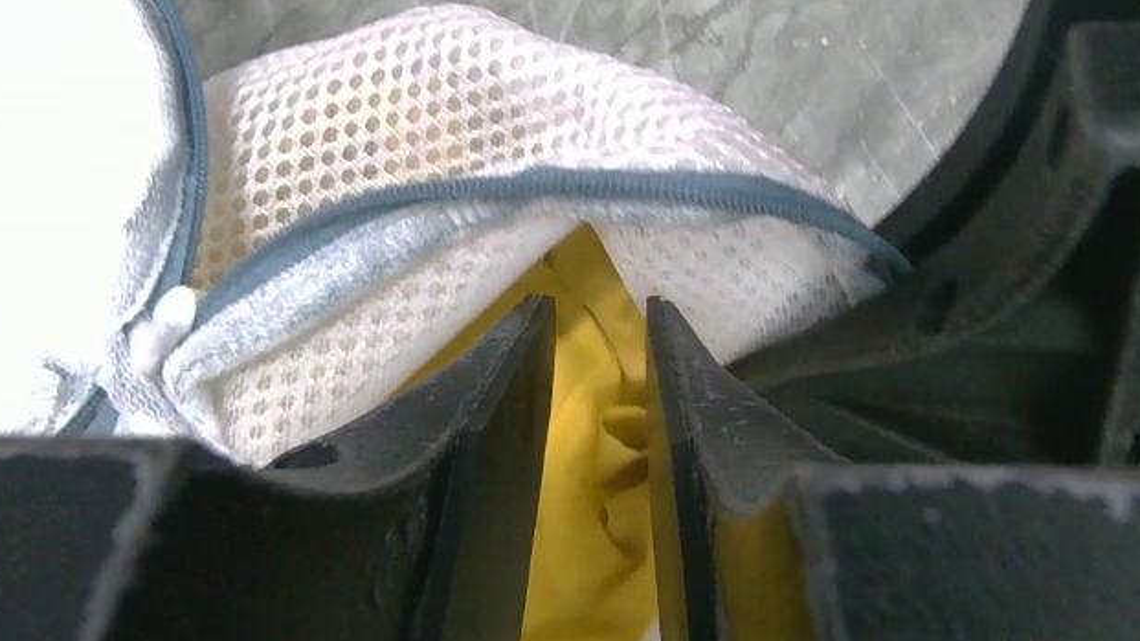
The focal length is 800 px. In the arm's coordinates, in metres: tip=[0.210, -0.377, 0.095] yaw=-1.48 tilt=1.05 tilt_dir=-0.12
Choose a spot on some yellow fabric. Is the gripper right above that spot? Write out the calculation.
Yellow fabric: pixel (592, 555)
Going straight down, the gripper lands at: (509, 316)
Error right in the image ~ 0.008 m
Error up in the image ~ -0.052 m
Image right, in the arm's axes = (cos(yaw), sin(yaw)) = (cos(-1.48), sin(-1.48)) = (0.091, -0.996)
Image up, in the arm's axes = (-sin(yaw), cos(yaw)) = (0.996, 0.091)
Move = error right * image right + error up * image up = 0.008 * (0.091, -0.996) + (-0.052) * (0.996, 0.091) = (-0.051, -0.013) m
New position = tip + move = (0.210, -0.377) + (-0.051, -0.013) = (0.159, -0.390) m
Distance to move = sqrt((-0.051)**2 + (-0.013)**2) = 0.053 m
Lined up (within 0.02 m)? 0.053 >= 0.02, so no
